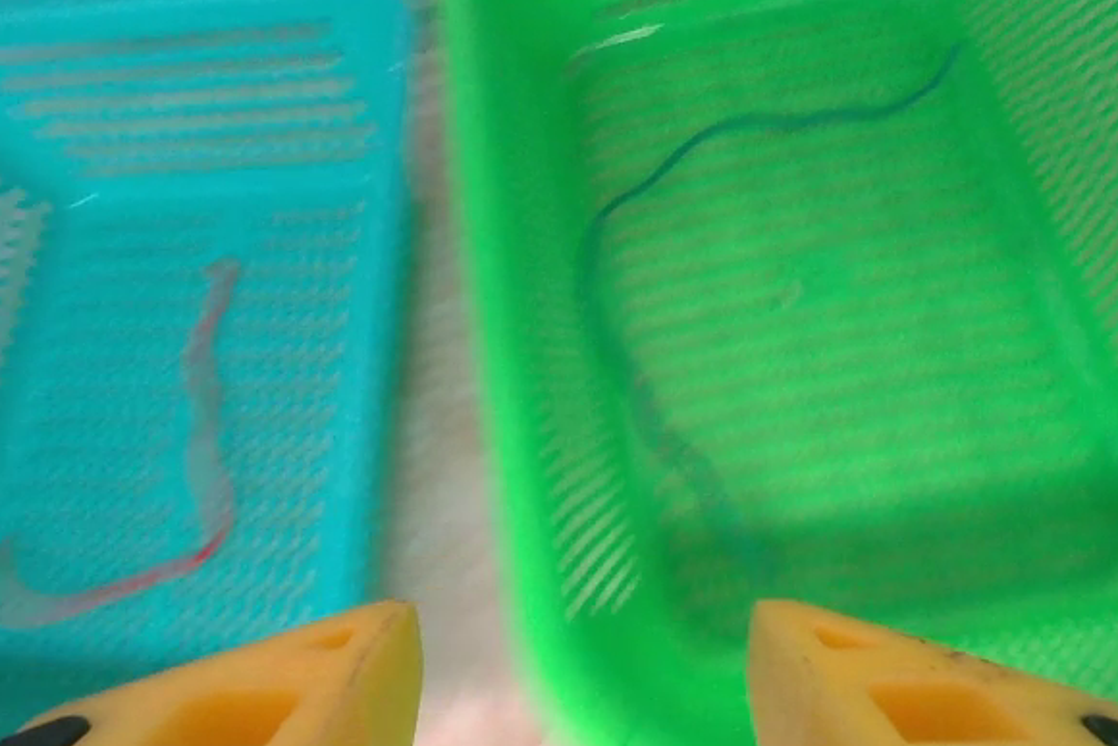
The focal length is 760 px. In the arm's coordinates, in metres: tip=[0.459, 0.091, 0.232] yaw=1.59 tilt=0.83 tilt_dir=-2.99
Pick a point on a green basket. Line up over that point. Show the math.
Green basket: pixel (881, 363)
Spot straight below the gripper: (656, 642)
Gap right in the picture ≈ 0.098 m
Gap up in the picture ≈ 0.110 m
Picture right, in the arm's axes = (cos(yaw), sin(yaw)) = (cos(1.59), sin(1.59)) = (-0.019, 1.000)
Picture up, in the arm's axes = (-sin(yaw), cos(yaw)) = (-1.000, -0.019)
Move = gap right × picture right + gap up × picture up = 0.098 × (-0.019, 1.000) + 0.110 × (-1.000, -0.019) = (-0.112, 0.096) m
New position = tip + move = (0.459, 0.091) + (-0.112, 0.096) = (0.347, 0.187) m
Length of the move = √((-0.112)² + 0.096²) = 0.148 m
Lined up before the move (within 0.02 m)? 0.148 ≥ 0.02, so no
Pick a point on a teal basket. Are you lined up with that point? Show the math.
Teal basket: pixel (170, 126)
Spot straight below the gripper: (656, 642)
Gap right in the picture ≈ -0.226 m
Gap up in the picture ≈ 0.233 m
Picture right, in the arm's axes = (cos(yaw), sin(yaw)) = (cos(1.59), sin(1.59)) = (-0.019, 1.000)
Picture up, in the arm's axes = (-sin(yaw), cos(yaw)) = (-1.000, -0.019)
Move = gap right × picture right + gap up × picture up = -0.226 × (-0.019, 1.000) + 0.233 × (-1.000, -0.019) = (-0.229, -0.230) m
New position = tip + move = (0.459, 0.091) + (-0.229, -0.230) = (0.230, -0.139) m
Length of the move = √((-0.229)² + (-0.230)²) = 0.325 m
Lined up (within 0.02 m)? 0.325 ≥ 0.02, so no
